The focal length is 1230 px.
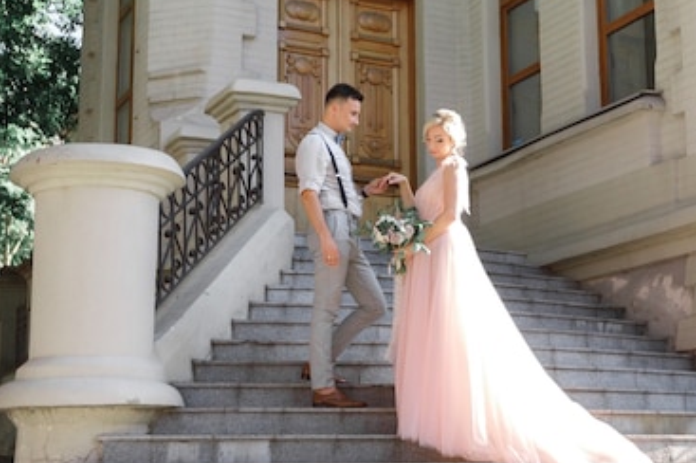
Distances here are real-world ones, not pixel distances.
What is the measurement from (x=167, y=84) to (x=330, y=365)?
21.0 ft

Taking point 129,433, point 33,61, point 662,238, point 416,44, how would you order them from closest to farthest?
1. point 129,433
2. point 662,238
3. point 416,44
4. point 33,61

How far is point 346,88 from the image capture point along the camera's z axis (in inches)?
290

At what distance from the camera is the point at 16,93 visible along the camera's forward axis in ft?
59.0

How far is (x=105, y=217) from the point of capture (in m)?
6.81

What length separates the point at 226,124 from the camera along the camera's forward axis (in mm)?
10285

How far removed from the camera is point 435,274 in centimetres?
693

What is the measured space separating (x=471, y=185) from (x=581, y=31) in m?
2.04

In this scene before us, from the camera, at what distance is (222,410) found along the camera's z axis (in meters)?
7.13

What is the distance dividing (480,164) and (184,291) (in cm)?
514

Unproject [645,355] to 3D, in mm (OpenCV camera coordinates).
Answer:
(2292, 956, 9547)

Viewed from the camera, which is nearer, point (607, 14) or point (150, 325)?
point (150, 325)

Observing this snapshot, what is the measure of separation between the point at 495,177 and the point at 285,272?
12.1ft

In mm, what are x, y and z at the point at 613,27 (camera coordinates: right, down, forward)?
(2528, -1942, 11776)

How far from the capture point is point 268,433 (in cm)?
714

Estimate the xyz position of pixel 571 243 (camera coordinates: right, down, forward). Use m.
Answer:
(2.01, 0.11, 11.15)

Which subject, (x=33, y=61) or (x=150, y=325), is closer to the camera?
(x=150, y=325)

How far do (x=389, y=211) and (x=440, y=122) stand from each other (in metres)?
0.62

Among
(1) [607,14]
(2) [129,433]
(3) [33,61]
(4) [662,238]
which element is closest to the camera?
(2) [129,433]

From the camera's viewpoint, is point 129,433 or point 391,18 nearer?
point 129,433

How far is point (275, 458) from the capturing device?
6.72 meters

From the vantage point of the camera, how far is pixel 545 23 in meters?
12.5

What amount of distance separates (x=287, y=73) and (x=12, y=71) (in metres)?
5.80
